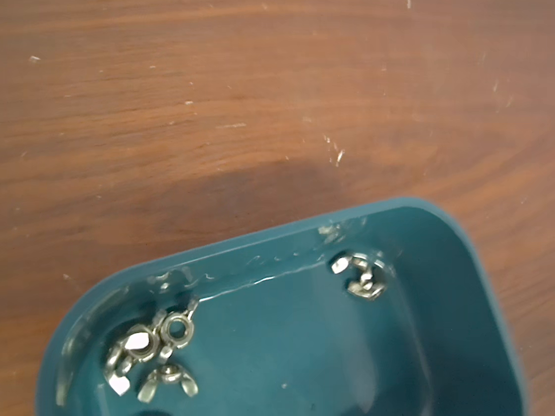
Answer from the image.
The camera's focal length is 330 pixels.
Comparing how far point (26, 277) and point (145, 274) are from the camera, the farther is point (26, 277).
The distance between the lens and point (322, 293) is 24 cm.
Point (256, 327) lies at roughly 21 cm from the camera.
The z-distance from the camera to point (347, 264) is 25 cm.
The z-distance from the camera to point (139, 384) is 17 cm.
Point (510, 18) appears at a camera distance of 47 cm.
The distance of point (26, 277) from point (322, 293) is about 19 cm.
